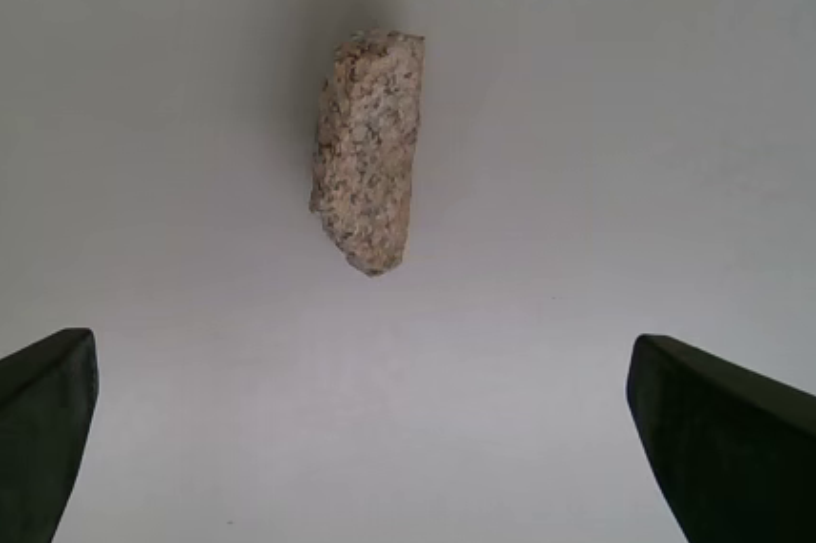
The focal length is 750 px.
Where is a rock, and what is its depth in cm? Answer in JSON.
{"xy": [370, 96], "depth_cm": 17.6}
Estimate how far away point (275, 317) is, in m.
0.231
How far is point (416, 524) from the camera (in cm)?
25.8
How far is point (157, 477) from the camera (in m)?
0.245
